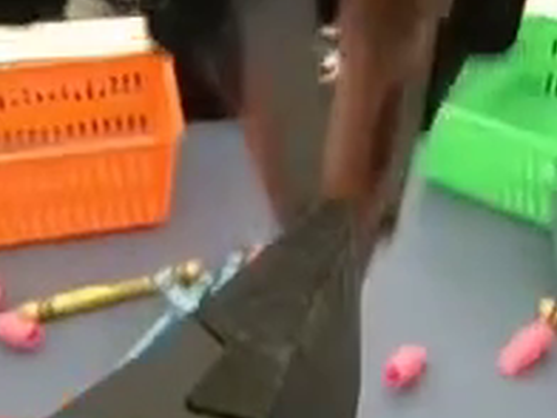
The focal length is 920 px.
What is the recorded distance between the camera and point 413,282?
0.439 meters

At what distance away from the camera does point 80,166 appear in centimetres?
46.5

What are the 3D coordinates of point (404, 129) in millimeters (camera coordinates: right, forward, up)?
(17, 125, 11)

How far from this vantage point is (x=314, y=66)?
134mm

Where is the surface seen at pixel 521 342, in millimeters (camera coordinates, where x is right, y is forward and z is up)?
(102, 385, -55)

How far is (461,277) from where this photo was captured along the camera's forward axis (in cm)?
43.9

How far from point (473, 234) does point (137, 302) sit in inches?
6.58

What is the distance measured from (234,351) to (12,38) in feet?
2.151

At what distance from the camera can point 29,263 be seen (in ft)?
1.549

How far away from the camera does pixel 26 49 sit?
0.667m

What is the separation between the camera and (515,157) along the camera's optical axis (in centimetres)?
44.9

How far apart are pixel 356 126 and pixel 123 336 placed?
12.41 inches

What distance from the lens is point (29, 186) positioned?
1.523 feet

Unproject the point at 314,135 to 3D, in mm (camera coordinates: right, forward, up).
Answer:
(5, 130, 11)

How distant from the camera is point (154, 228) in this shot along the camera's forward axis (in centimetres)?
49.2
